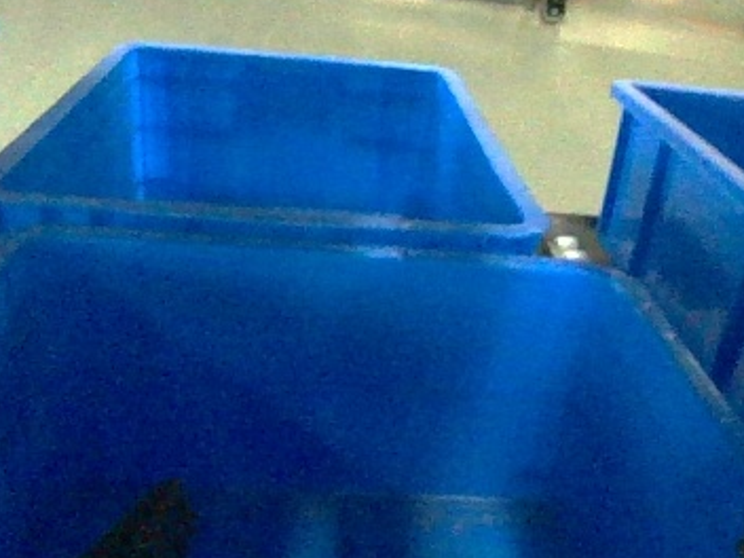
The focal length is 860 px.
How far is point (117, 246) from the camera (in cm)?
41.9
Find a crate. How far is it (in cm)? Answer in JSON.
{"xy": [208, 140], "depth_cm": 85.0}
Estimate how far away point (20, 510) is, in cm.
41.6
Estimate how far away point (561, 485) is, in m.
0.484
